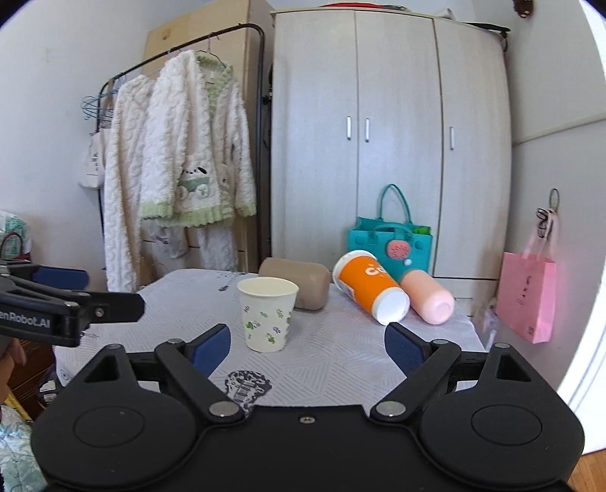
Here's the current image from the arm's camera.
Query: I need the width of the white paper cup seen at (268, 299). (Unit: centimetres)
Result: 5.8 cm wide.
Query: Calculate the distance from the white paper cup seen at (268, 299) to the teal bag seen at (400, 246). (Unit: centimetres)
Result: Roughly 68.5 cm.
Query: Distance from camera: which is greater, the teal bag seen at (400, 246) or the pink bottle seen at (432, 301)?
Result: The teal bag lies farther out.
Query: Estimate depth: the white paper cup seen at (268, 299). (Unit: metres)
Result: 0.308 m.
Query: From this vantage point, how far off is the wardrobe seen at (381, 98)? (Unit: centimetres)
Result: 94.4 cm or so.
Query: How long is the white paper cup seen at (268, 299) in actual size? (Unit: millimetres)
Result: Looks like 97 mm.
